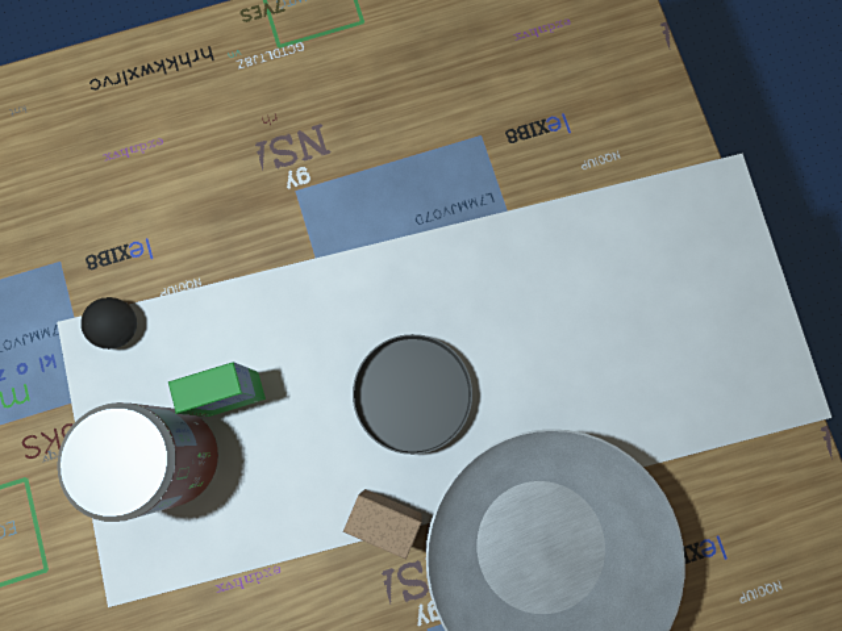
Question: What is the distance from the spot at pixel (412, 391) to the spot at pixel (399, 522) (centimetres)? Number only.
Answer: 10.9

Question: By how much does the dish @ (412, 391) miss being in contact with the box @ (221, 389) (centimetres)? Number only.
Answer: 6.9

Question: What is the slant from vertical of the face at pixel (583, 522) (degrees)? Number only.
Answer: 90

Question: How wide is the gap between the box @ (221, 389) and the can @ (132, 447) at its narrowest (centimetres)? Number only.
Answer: 0.4

